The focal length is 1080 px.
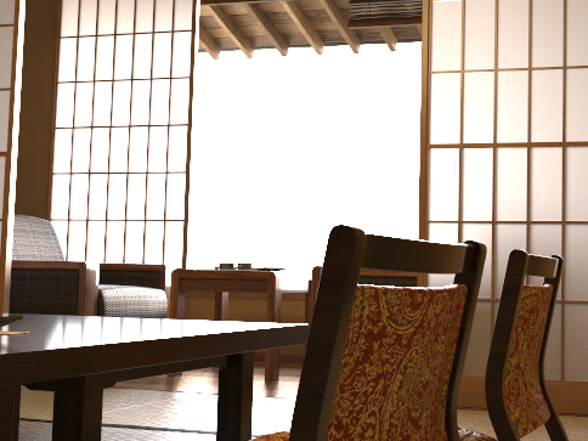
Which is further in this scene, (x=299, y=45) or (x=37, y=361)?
(x=299, y=45)

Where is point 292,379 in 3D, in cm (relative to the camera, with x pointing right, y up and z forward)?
(0, -74, 507)

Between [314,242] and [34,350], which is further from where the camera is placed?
[314,242]

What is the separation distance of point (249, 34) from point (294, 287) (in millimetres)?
3390

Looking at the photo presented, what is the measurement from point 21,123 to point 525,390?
5.37m

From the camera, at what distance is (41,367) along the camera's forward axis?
183 centimetres

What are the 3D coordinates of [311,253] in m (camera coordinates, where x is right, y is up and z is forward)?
(0.21, -0.38, 12.70)

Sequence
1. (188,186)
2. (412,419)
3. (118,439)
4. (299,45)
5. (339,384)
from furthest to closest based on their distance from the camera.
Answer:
(299,45), (188,186), (118,439), (412,419), (339,384)

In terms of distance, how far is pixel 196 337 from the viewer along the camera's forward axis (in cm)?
233

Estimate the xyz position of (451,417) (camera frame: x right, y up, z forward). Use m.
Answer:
(0.23, -0.29, 1.58)

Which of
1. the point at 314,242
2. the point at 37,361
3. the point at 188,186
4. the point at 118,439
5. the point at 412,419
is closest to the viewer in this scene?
the point at 412,419

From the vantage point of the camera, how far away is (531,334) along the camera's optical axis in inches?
84.0

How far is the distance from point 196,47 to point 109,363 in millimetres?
4678

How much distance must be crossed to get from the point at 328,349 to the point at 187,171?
5.35 meters

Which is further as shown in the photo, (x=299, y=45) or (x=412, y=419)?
(x=299, y=45)

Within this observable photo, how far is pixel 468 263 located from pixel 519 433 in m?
0.63

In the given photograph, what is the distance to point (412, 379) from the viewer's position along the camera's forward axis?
1371 mm

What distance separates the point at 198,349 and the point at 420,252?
1.11 meters

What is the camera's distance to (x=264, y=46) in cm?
831

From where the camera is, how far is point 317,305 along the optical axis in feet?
3.90

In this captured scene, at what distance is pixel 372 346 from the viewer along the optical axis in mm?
1268

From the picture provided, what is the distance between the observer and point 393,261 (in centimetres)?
127

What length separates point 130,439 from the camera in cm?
323
